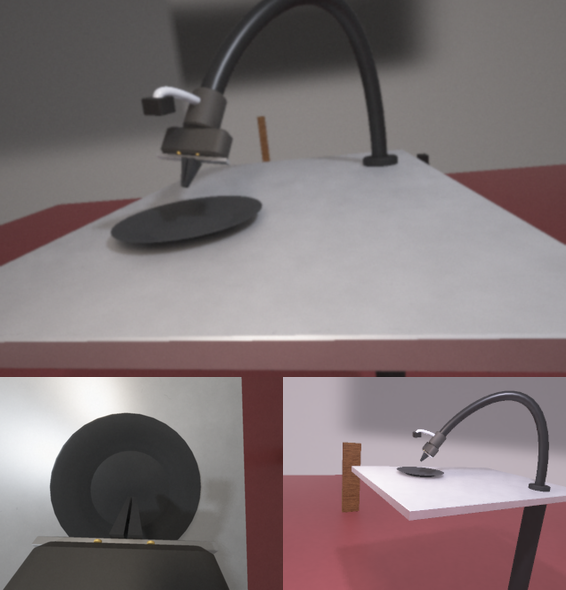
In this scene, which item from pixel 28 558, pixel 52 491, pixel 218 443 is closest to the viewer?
pixel 28 558

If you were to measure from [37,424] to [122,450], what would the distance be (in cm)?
12.7

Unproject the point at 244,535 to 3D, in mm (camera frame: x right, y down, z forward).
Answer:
(223, 113, 220)

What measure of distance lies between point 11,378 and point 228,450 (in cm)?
35.7

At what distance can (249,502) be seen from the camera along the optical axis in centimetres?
133.5

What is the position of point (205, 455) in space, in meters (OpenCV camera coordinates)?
(0.118, -0.051, 0.188)

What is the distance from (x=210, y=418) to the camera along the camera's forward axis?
0.591 feet

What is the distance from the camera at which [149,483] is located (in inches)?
6.96

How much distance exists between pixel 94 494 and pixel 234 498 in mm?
269

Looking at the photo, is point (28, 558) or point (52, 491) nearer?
point (28, 558)

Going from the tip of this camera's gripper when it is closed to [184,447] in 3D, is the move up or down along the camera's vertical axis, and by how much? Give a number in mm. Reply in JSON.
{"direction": "up", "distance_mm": 74}

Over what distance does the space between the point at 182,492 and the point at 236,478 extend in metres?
0.122

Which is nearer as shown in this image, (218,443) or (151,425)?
(151,425)

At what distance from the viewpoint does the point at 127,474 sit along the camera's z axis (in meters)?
0.170

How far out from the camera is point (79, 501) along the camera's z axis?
0.160 meters

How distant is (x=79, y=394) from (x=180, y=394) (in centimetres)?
15.9

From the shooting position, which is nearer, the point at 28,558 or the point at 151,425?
the point at 28,558

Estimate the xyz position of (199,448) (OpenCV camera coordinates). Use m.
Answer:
(0.107, -0.064, 0.185)

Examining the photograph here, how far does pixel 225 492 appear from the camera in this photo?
20.2 centimetres

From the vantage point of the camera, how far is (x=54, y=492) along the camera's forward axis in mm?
146

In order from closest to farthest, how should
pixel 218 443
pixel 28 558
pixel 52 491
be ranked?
pixel 28 558 < pixel 52 491 < pixel 218 443

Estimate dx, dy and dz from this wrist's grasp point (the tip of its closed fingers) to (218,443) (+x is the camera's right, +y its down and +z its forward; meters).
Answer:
(0.154, -0.090, 0.075)

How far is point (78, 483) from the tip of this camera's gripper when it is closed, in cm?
9.9

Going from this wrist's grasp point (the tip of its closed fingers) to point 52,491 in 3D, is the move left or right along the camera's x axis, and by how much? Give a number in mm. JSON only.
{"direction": "left", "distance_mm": 117}

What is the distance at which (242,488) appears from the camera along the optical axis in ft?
0.675

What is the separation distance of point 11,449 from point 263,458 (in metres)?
2.092

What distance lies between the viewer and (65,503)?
0.153 meters
